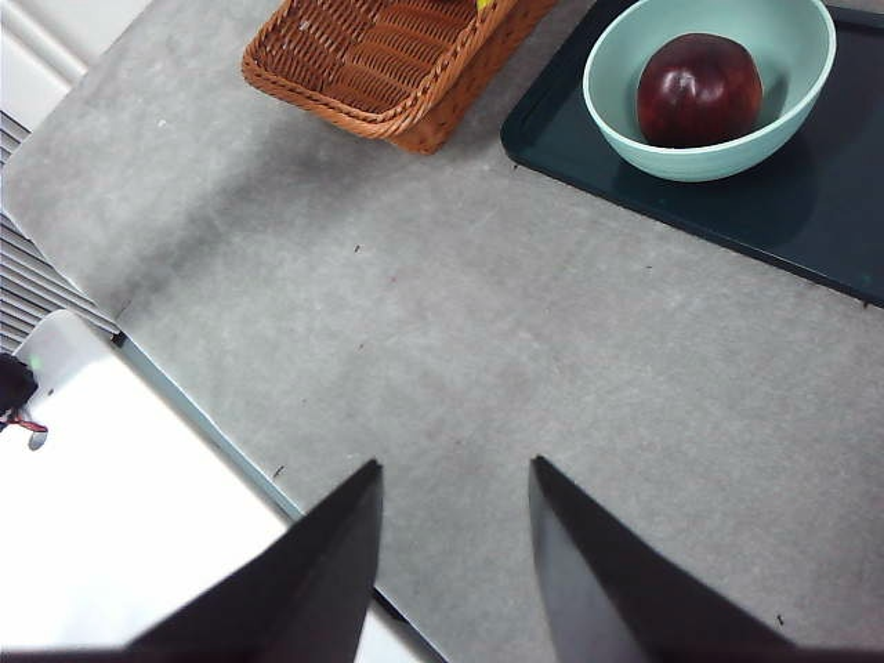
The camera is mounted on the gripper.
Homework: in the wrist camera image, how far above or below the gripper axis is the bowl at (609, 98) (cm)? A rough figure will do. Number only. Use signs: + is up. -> +7
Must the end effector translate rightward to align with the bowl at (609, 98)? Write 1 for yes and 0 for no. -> 1
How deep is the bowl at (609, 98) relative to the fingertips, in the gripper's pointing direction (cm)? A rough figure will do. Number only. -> 27
